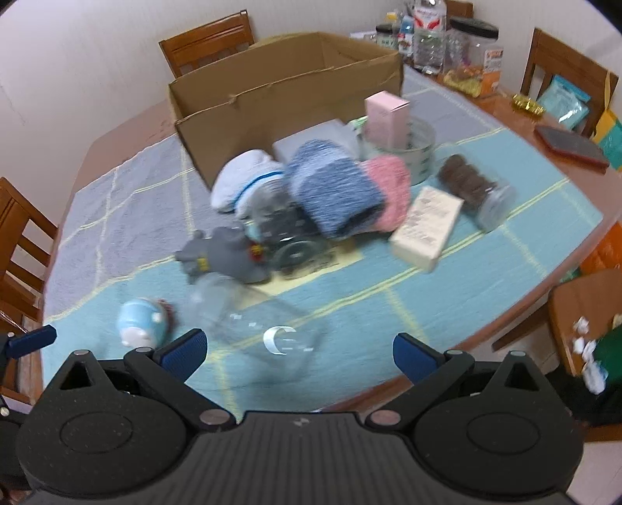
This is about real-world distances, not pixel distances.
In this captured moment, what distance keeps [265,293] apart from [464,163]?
234 millimetres

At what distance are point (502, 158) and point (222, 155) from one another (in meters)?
0.354

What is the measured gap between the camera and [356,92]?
0.991 feet

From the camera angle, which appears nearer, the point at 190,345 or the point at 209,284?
the point at 190,345

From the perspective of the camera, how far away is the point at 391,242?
0.235 metres

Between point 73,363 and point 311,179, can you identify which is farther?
point 311,179

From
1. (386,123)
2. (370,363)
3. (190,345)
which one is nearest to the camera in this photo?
(190,345)

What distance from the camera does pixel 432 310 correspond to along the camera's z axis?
21.3 centimetres

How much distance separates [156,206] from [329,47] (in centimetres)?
39.7

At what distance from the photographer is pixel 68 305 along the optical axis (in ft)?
0.932

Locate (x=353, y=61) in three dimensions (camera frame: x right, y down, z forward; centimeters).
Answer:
(8.2, -33.2, 37.6)

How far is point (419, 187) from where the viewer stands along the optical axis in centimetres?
28.8

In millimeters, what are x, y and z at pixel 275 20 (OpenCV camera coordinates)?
(-119, -1100, 936)

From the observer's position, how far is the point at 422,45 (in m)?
0.420

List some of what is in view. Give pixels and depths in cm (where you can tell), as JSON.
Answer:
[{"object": "blue-and-white round toy", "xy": [142, 323], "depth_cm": 20.9}, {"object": "clear empty jar", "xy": [253, 323]}, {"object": "open cardboard box", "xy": [288, 101], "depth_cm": 27.8}, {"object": "phone", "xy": [570, 144]}]

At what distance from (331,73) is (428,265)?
231mm

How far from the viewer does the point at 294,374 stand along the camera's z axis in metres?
0.206

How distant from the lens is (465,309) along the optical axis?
0.207m
